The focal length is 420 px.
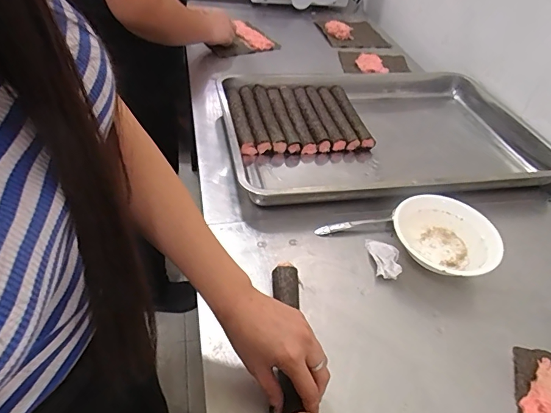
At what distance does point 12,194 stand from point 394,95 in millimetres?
942

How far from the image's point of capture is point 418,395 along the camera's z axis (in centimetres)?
45.2

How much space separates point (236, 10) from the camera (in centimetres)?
135.3

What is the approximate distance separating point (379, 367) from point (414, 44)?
1143mm

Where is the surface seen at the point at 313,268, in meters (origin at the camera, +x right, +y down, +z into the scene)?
(0.052, 0.084, 0.566)

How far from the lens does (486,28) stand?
1.09 m

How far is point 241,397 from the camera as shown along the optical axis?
1.425 feet

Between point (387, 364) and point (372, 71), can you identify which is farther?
point (372, 71)

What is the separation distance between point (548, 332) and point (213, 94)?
2.459ft

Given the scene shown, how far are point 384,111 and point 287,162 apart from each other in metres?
0.30

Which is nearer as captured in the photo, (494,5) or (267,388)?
(267,388)

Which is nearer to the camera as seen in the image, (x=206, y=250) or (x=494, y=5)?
(x=206, y=250)

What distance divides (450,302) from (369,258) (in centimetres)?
11.9

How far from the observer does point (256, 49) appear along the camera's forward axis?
1087mm

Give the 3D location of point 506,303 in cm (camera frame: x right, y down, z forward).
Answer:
(31.0, 13.0, 56.3)

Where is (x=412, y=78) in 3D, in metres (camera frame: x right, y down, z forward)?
(0.324, -0.301, 0.988)

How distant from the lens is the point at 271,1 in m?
1.32

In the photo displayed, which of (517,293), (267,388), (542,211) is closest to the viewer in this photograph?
(267,388)

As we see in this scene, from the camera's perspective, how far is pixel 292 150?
0.76 m

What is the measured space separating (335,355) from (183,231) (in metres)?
0.22

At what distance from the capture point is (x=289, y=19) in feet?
4.27

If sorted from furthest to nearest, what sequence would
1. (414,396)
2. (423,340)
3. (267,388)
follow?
(423,340) > (414,396) > (267,388)

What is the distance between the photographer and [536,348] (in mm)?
509
